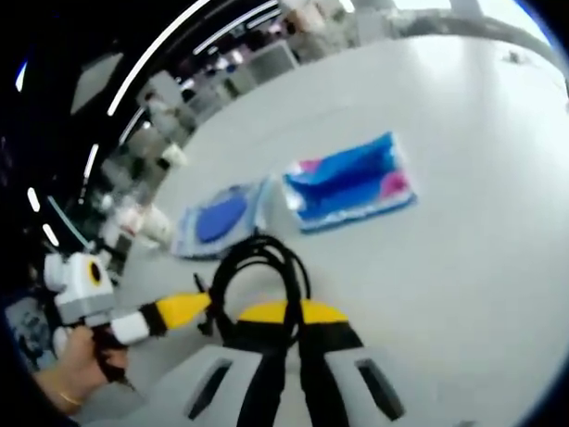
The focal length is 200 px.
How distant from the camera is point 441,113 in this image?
196mm

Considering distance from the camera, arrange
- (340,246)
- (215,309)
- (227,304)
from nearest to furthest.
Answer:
(215,309)
(340,246)
(227,304)

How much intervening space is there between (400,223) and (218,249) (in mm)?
216

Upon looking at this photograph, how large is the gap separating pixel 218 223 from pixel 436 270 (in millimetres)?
276

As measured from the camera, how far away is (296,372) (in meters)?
0.130

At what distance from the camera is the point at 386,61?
37.8cm

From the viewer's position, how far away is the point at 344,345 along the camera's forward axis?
0.061 m

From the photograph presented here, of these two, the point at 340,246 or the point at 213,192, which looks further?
the point at 213,192

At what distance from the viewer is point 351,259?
0.553 ft

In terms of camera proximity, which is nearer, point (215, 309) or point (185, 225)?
point (215, 309)

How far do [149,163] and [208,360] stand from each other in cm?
484.1

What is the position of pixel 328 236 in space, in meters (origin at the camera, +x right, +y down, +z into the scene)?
(0.044, 0.023, 0.195)

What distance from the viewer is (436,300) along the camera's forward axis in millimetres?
108

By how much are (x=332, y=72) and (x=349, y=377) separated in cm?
66.2

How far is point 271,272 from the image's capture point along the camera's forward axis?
0.205 metres

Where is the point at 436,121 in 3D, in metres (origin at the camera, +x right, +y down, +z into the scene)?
(0.215, -0.131, 0.194)

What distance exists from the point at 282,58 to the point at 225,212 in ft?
5.197

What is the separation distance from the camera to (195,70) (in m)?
2.462

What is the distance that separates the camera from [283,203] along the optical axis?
25.6cm

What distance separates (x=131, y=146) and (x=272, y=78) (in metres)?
4.015

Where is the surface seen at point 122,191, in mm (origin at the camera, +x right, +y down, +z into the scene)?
(-3536, -486, 3206)

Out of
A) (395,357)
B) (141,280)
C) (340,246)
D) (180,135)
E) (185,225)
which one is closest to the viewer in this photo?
(395,357)

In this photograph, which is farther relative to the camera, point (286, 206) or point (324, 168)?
point (286, 206)
